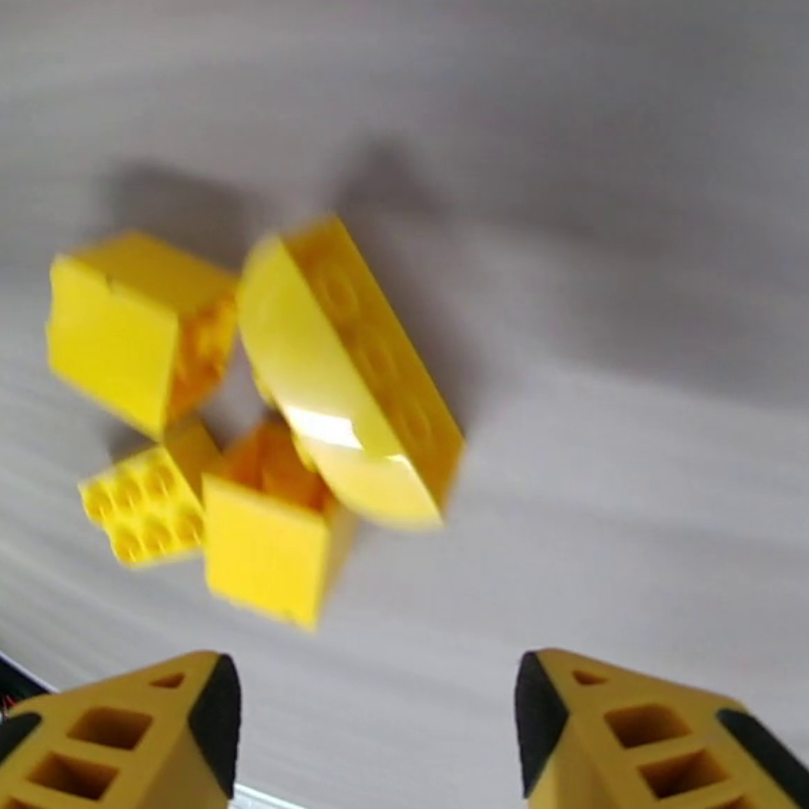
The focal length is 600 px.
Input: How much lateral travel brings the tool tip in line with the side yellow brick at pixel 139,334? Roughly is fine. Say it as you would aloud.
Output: left: six centimetres
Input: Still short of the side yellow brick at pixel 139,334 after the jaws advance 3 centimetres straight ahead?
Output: yes
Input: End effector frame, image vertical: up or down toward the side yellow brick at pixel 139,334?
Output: up
